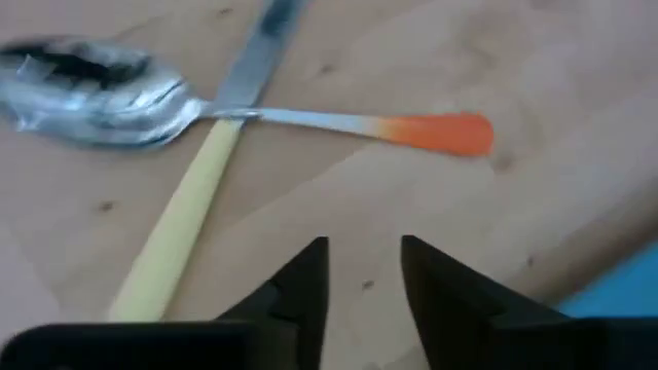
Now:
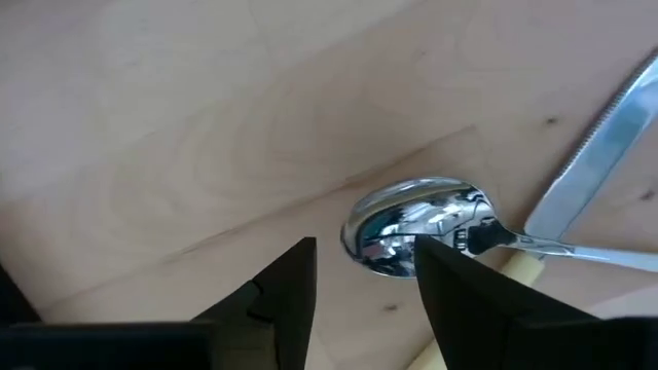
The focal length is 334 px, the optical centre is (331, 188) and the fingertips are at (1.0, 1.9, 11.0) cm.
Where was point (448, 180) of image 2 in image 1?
[138, 52]
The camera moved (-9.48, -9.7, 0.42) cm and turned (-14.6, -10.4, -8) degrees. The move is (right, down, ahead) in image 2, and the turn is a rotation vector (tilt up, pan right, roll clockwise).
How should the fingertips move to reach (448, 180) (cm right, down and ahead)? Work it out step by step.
In image 1: (138, 52)
Lens distortion: small
Corrected for the turn = (138, 52) rotated by (14.6, 10.4, 8) degrees = (217, -68)
Shift in y = -68 - 180 = -248 px
Pixels from centre = -68 - 188 = -256 px
Depth = (focal length * move down - pixels from centre * move ahead) / shift = (334 * (-9.7) - (-256) * 0.42) / (-248) = (-3239.8 - (-107.52)) / (-248) = -3132.28 / (-248) = 12.6 cm
Right of the camera = (x - centre x) * depth / focal length = (448 - 331) * 12.6 / 334 = 4.4 cm
Down from the camera = (y - centre y) * depth / focal length = (180 - 188) * 12.6 / 334 = -0.3 cm
From the fingertips = (right, down, depth) - fingertips = (4.4, -0.3, 12.6) - (1.0, 1.9, 11.0) = (3.4, -2.2, 1.6) cm
Between the fingers? no
